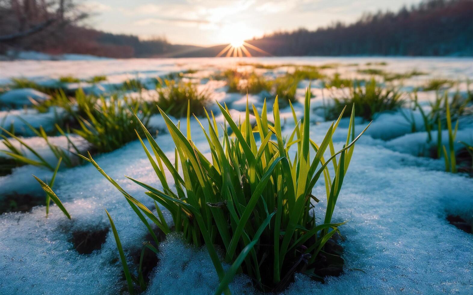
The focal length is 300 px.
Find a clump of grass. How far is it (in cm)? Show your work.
Position in the image: (452, 138)
Edge pixels: (446, 95), (450, 172)
Apparent span = sqrt((450 - 446)^2 + (172 - 95)^2) = 77 px
Physical span ≈ 14.2 cm
Depth = focal length * physical span / apparent span = 300 * 14.2 / 77 = 55.3 cm
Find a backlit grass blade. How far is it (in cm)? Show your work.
Position in the image: (53, 196)
Edge pixels: (33, 175), (70, 218)
Apparent span = sqrt((70 - 33)^2 + (218 - 175)^2) = 57 px
Physical span ≈ 7.9 cm
Depth = focal length * physical span / apparent span = 300 * 7.9 / 57 = 41.6 cm
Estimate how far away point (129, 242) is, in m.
0.424
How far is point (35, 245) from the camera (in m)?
0.417
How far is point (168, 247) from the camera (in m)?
0.395
